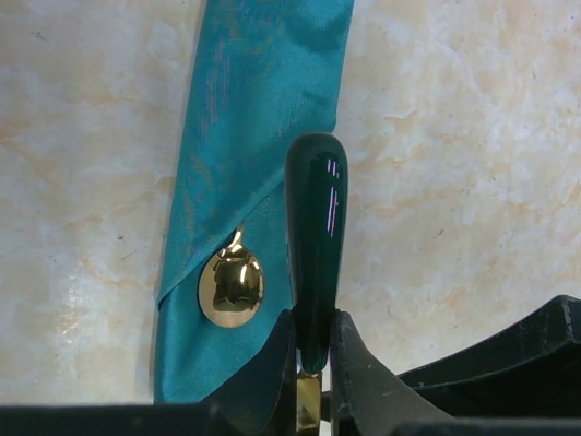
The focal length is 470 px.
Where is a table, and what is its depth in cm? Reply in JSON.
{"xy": [9, 163], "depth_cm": 21.7}
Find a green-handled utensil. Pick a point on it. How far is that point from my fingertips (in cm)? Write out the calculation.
Where the fingertips would meet: at (316, 323), depth ≈ 14.9 cm
Green-handled utensil: at (318, 219), depth ≈ 12.5 cm
Ahead = object depth - fingertip depth = 12.5 - 14.9 = -2.4 cm
Right of the fingertips ≈ 0.0 cm
Down from the fingertips ≈ -3.1 cm
Straight-line distance = √(ahead² + right² + down²) = √((-2.4)² + 0.0² + (-3.1)²) = 3.9 cm
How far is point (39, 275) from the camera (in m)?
0.237
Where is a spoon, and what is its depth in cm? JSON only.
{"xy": [230, 290], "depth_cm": 27.5}
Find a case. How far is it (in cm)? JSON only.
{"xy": [256, 120], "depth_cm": 24.8}
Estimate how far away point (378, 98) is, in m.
0.303
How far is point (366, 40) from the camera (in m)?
0.288
